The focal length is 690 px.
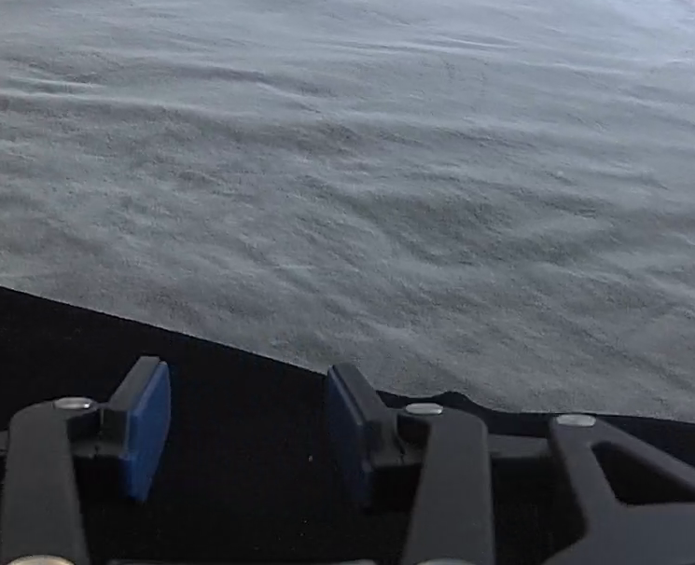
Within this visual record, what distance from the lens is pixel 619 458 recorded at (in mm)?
88

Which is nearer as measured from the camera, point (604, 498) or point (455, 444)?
point (604, 498)

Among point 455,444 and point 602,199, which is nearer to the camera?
point 455,444

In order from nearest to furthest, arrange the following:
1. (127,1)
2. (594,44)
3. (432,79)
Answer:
1. (432,79)
2. (127,1)
3. (594,44)

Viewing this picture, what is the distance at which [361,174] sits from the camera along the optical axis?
1.153ft

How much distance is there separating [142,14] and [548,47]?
37.7 cm

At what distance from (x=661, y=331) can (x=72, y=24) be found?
0.456 metres

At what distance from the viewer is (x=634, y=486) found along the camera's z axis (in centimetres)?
8.2

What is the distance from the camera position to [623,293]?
306mm

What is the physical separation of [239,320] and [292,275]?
0.036 m

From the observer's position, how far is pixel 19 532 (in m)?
0.064

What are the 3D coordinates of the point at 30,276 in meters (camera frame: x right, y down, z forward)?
(-0.119, -0.001, 0.243)

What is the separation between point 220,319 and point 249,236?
5.8cm

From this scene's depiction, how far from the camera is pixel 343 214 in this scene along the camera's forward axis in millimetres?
321

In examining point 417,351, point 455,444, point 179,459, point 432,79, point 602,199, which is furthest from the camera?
point 432,79

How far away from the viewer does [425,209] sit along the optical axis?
1.105 feet

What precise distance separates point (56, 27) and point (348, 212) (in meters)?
0.306

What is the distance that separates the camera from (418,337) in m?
0.262

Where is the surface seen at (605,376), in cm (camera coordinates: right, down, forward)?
(10.2, 3.8, 25.9)

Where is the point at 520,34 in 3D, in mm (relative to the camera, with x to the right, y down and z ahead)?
(174, -236, 636)

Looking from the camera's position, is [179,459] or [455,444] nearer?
[455,444]

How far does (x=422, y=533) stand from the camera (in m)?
0.072

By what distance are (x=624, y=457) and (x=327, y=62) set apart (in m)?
0.429
